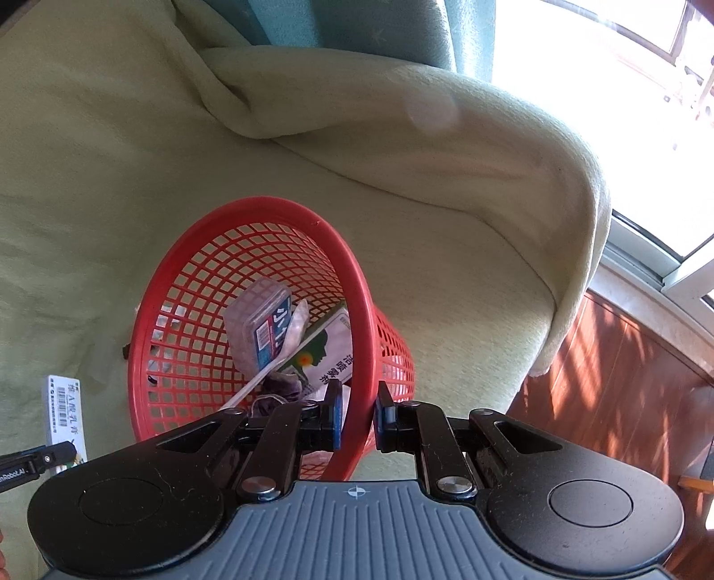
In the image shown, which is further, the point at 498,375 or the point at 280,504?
the point at 498,375

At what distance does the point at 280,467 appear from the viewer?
6.3cm

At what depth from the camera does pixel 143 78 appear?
27.9 cm

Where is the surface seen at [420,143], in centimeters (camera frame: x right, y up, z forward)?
(6.5, 16.3, 30.1)

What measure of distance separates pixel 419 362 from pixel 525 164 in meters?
0.218

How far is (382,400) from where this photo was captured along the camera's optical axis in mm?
105

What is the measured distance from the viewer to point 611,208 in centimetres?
25.2

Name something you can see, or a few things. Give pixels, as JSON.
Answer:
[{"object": "thin white stick", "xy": [242, 394]}, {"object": "blue label", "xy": [263, 326]}]

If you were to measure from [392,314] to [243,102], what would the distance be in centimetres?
36.0

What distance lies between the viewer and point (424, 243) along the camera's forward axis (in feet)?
1.209

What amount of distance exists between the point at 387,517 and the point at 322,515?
1.1 centimetres

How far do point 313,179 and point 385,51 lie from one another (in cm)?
19.7

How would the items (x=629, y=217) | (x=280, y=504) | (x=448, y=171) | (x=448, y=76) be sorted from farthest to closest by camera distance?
(x=629, y=217) → (x=448, y=171) → (x=448, y=76) → (x=280, y=504)

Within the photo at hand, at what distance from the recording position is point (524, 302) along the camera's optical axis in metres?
0.340

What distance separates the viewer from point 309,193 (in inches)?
16.13

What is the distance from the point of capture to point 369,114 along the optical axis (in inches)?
11.71

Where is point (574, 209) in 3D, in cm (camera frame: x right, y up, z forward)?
(20.5, 9.0, 25.2)

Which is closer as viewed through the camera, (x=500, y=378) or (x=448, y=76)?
(x=448, y=76)
